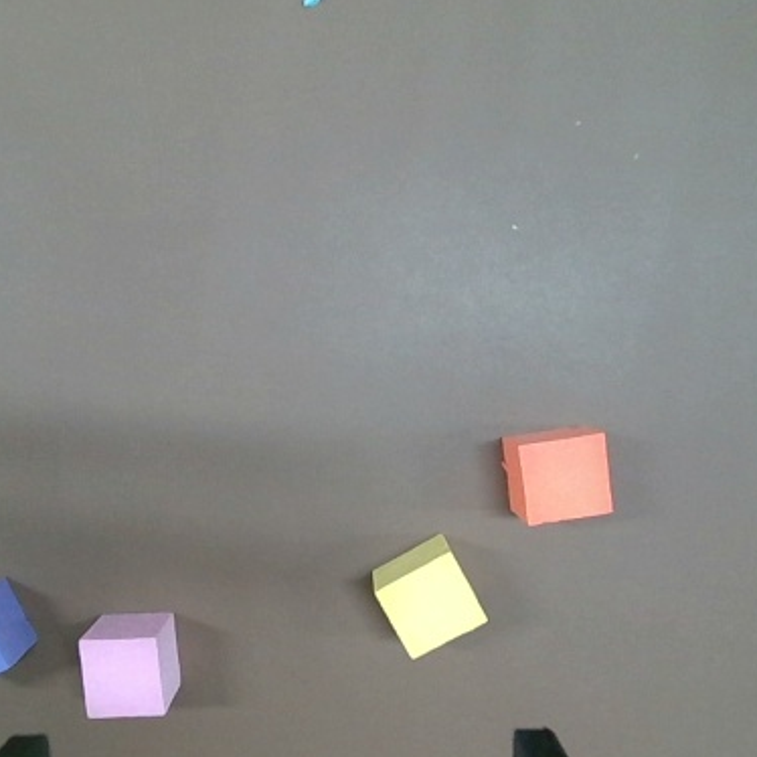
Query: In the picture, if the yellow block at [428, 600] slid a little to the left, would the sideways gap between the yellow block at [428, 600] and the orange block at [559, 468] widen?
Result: yes
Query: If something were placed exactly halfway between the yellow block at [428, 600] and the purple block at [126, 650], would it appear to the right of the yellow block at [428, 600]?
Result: no
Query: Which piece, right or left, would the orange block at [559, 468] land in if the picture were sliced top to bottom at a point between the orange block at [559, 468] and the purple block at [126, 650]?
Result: right
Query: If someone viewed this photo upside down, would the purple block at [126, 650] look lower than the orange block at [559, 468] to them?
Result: no
